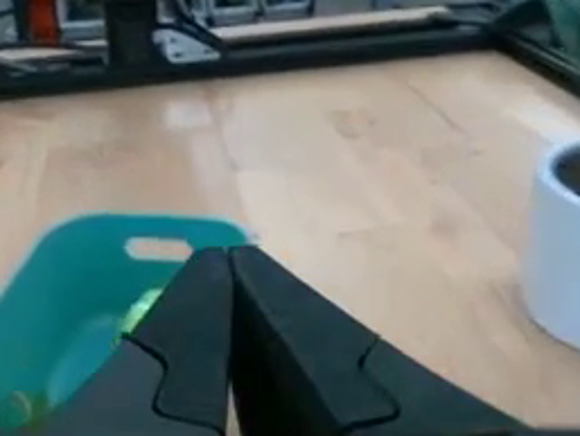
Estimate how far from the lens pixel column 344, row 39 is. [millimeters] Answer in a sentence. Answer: The depth is 749 millimeters.
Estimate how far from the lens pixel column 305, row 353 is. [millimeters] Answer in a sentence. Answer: The depth is 73 millimeters.
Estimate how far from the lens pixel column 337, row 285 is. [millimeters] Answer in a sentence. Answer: The depth is 412 millimeters.
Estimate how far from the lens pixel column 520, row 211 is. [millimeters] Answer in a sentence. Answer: The depth is 478 millimeters.
